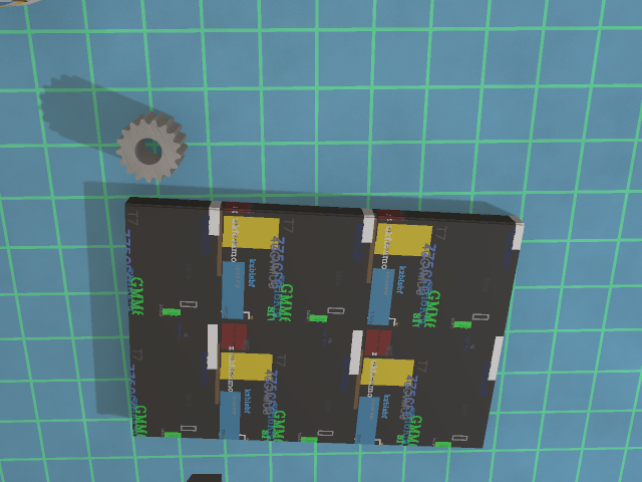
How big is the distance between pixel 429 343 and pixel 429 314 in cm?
1.9

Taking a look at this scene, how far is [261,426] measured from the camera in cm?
39.2

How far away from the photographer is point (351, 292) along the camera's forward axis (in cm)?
36.4

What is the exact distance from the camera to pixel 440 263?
1.183 feet

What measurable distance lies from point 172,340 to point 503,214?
0.652ft

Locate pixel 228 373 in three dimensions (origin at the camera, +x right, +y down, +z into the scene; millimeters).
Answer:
(-54, 76, 378)

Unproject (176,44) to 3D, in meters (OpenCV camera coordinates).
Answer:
(-0.073, -0.098, 0.326)

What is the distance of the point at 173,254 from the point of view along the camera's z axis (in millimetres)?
351

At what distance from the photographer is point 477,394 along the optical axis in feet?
1.283

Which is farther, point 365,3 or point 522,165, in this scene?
point 522,165

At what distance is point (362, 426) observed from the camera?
395 mm

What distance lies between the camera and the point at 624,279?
384 mm

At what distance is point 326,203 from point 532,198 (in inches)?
4.46

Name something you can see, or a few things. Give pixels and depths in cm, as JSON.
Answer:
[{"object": "gear", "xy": [145, 158], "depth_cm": 33.1}, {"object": "book", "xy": [315, 321], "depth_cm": 36.9}]

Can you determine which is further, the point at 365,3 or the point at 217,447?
the point at 217,447

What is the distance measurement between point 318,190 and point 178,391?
144 mm

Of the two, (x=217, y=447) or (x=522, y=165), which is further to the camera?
(x=217, y=447)

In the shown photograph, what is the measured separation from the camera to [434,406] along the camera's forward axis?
393 mm
